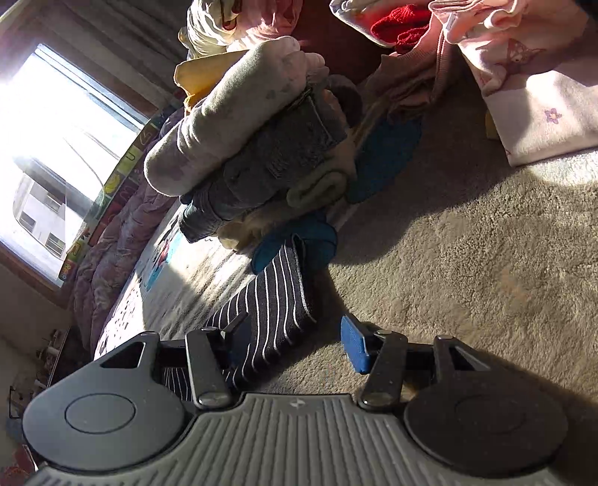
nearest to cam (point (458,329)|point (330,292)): Point (458,329).
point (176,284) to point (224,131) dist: 32.7cm.
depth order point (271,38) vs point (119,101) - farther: Point (119,101).
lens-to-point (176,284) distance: 47.4cm.
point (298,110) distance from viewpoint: 22.1cm.
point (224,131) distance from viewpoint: 23.6cm.
